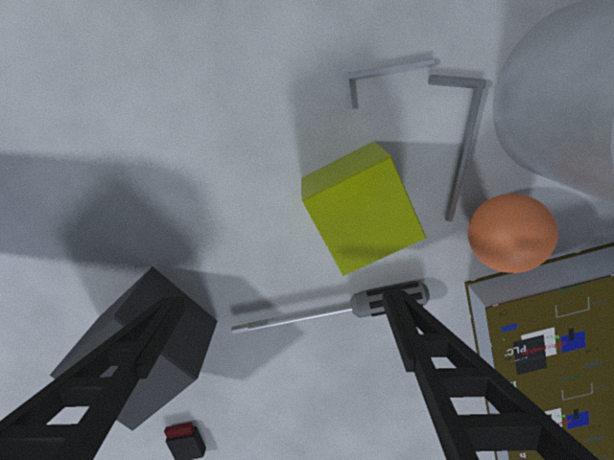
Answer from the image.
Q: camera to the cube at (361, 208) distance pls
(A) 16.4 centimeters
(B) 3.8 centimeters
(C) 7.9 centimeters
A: (A) 16.4 centimeters
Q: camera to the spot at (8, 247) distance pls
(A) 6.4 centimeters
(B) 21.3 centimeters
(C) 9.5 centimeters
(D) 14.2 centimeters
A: (B) 21.3 centimeters
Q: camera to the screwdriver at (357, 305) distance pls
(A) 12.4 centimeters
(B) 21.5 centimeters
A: (B) 21.5 centimeters
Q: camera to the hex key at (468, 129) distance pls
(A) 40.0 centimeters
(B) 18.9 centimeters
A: (B) 18.9 centimeters
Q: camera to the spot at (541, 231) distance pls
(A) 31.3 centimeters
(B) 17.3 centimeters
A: (B) 17.3 centimeters
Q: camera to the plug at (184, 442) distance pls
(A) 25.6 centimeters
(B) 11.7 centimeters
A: (A) 25.6 centimeters
